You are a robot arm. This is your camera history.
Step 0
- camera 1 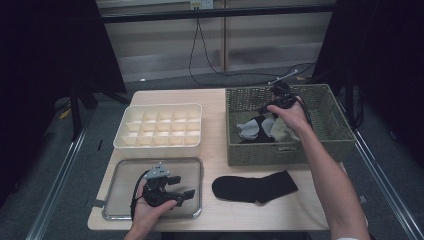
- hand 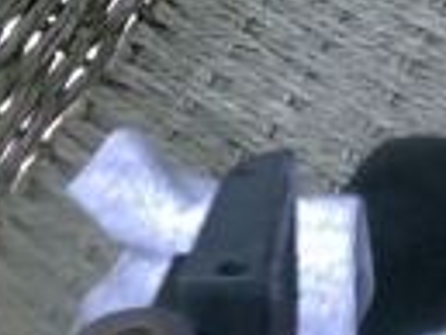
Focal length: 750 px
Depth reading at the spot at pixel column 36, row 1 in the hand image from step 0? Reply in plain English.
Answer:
The camera is 19.8 centimeters from the spot at pixel column 36, row 1 in the hand image from step 0.
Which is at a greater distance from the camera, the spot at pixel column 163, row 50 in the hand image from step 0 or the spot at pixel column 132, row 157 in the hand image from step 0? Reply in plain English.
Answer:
The spot at pixel column 163, row 50 in the hand image from step 0, I'd say.
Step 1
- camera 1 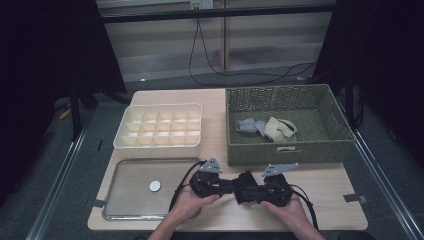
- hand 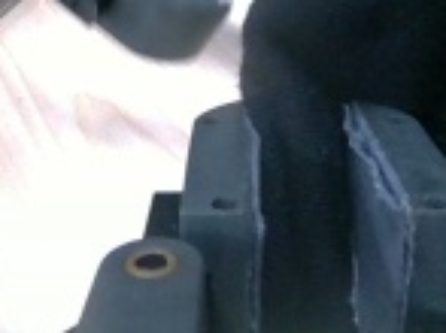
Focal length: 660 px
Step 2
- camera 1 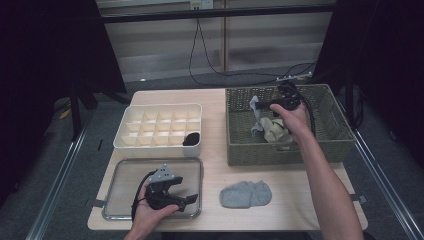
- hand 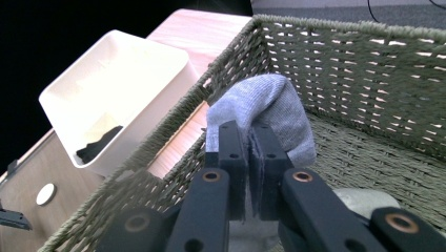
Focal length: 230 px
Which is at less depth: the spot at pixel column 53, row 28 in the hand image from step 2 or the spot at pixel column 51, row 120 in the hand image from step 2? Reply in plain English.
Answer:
That's the spot at pixel column 51, row 120 in the hand image from step 2.
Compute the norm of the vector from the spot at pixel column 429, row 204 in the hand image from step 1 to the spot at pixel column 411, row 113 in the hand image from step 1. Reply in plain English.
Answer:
About 2.5 centimeters.
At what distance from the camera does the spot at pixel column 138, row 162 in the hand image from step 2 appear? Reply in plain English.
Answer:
Around 18.0 centimeters.
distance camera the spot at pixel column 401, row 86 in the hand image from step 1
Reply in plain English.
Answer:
The camera is 8.9 centimeters from the spot at pixel column 401, row 86 in the hand image from step 1.
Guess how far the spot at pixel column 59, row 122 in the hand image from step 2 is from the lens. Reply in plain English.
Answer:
Looks like 36.5 centimeters.
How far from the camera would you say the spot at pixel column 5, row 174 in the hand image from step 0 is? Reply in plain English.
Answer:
Looks like 22.4 centimeters.
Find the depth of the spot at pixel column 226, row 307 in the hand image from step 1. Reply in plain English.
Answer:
7.3 centimeters or so.
